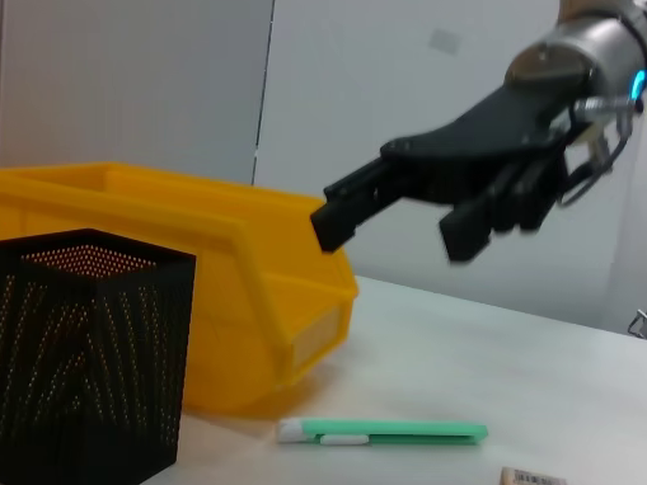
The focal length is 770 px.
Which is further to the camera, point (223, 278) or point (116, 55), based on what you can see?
point (116, 55)

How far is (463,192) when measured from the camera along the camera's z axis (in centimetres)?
36.3

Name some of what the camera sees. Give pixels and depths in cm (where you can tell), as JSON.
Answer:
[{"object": "green art knife", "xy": [383, 431], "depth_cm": 44.1}, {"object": "black mesh pen holder", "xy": [81, 382]}, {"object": "yellow trash can", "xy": [217, 306], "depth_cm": 43.7}]

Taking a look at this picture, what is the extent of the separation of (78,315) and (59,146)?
12.10 inches

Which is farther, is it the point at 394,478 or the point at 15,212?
the point at 15,212

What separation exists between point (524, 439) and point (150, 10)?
0.46m

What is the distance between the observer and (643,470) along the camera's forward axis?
46.7 cm

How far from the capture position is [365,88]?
857 millimetres

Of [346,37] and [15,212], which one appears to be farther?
[346,37]

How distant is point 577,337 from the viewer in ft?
2.38

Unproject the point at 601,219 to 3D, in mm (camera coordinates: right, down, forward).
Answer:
(281, -24, 807)

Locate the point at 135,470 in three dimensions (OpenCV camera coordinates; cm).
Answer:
(-8.9, 10.9, 36.5)

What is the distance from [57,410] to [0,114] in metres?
0.28

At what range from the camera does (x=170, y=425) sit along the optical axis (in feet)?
1.26

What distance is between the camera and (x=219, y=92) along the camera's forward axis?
0.80 meters

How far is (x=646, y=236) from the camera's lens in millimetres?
2352

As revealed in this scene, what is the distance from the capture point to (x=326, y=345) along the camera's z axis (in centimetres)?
50.8

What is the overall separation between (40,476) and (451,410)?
0.27 metres
